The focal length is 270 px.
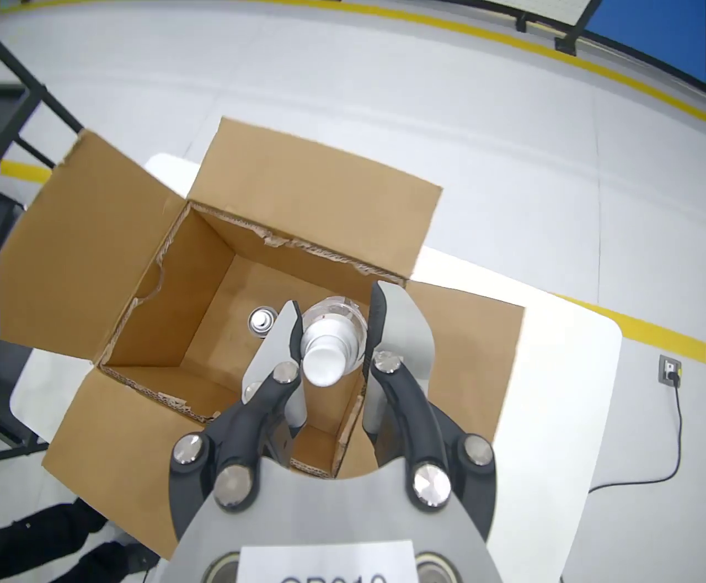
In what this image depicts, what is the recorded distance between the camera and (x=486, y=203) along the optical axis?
1.191m

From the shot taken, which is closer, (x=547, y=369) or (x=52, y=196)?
(x=52, y=196)

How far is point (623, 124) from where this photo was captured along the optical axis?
129.3 centimetres

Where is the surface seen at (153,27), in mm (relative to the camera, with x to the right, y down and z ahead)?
(-1209, -1634, 1543)

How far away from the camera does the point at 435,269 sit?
48.1cm

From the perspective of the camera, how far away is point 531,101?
1.351 meters

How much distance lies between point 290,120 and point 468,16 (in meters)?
1.382

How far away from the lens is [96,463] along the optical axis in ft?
0.856

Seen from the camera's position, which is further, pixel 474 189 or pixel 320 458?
pixel 474 189

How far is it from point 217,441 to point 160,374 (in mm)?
377

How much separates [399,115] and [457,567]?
5.302ft

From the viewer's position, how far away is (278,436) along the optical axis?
3.21 inches

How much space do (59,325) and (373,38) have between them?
6.603 feet

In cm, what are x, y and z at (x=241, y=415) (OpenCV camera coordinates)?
(-2.9, 3.8, 7.6)

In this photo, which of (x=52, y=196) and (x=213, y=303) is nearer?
(x=52, y=196)

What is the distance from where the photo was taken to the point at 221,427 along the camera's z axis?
8.0 cm

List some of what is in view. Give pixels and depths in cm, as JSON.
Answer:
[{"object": "white-capped bottle", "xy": [330, 345], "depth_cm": 10.0}, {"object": "open box", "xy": [209, 276], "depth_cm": 44.2}, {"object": "small can", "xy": [263, 321], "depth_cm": 35.1}]

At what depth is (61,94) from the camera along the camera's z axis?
134.7 centimetres
